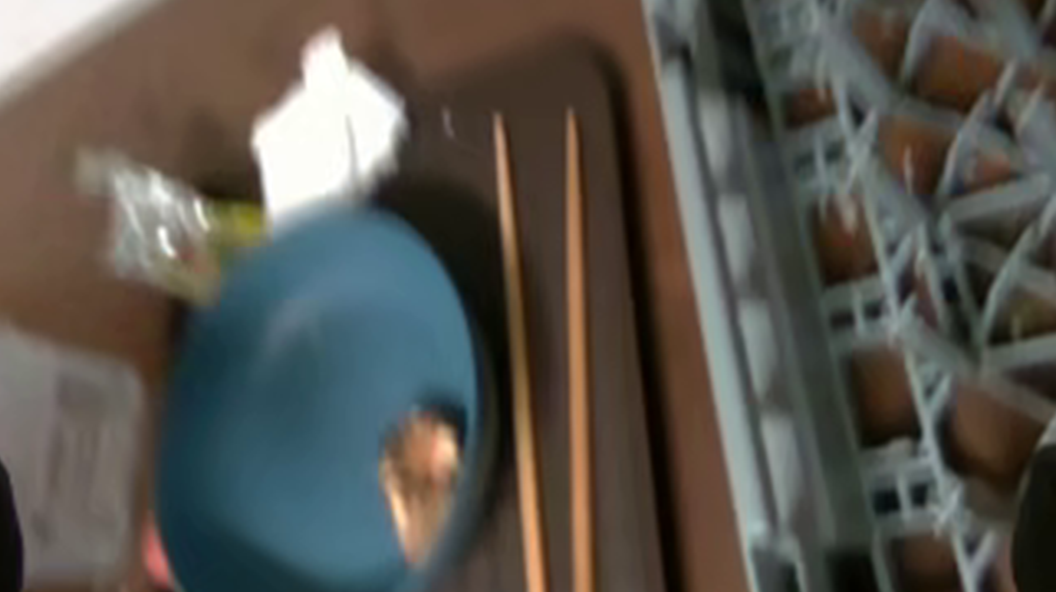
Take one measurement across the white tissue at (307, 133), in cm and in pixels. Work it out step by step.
Physical size ≈ 6.7 cm
Edge pixels: (278, 103), (360, 189)
Apparent size = √((360 - 278)² + (189 - 103)²) = 119 px
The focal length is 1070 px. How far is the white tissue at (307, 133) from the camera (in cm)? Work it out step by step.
Depth = focal length · physical size / apparent size = 1070 · 6.7 / 119 = 60.2 cm
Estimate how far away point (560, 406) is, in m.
0.469
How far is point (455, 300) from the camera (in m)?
0.467
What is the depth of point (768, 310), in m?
0.365
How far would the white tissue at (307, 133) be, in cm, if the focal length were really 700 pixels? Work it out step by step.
Depth = focal length · physical size / apparent size = 700 · 6.7 / 119 = 39.4 cm
